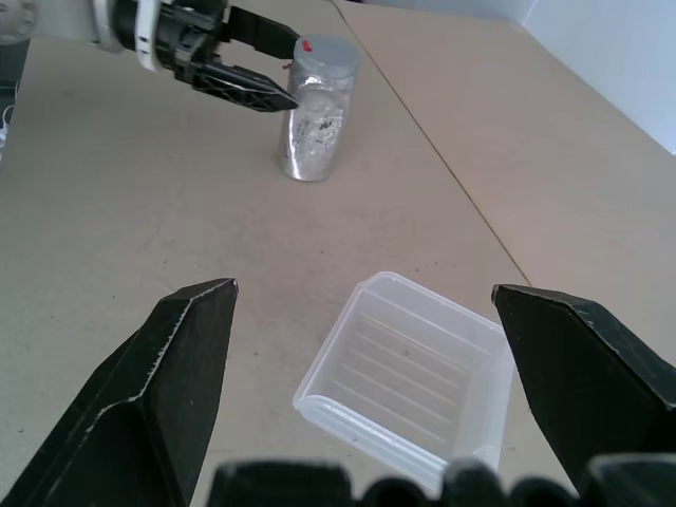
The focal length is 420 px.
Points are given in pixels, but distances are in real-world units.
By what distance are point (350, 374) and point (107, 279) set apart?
6.78 inches

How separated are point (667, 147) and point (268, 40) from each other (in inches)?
22.50

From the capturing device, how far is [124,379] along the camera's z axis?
60 mm

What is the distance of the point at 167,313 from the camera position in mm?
73

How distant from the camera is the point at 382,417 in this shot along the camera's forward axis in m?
0.255

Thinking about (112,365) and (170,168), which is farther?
(170,168)

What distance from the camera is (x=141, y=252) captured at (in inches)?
11.54

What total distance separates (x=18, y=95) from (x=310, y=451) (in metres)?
0.393

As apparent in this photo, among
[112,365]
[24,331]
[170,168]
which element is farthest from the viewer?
[170,168]

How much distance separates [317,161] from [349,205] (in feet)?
0.158

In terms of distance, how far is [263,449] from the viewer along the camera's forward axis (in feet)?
0.744

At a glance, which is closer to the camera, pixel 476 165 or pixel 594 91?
pixel 476 165

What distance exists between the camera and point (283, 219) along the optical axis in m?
0.345

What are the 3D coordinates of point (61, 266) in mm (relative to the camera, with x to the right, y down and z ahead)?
(-179, 9, 273)

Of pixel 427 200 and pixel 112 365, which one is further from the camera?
pixel 427 200

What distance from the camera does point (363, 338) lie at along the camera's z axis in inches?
11.36

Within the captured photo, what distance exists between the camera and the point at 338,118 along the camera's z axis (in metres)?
0.336

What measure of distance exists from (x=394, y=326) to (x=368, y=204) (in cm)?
12.9

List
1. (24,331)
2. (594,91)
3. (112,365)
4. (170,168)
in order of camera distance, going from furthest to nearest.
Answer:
(594,91) > (170,168) > (24,331) > (112,365)

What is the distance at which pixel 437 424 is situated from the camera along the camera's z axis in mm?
261

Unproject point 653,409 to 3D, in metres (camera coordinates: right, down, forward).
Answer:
(0.046, 0.022, 0.059)

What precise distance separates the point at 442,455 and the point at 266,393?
0.111m

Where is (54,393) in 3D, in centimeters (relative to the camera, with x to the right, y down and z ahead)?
(-15.2, 7.6, 22.4)
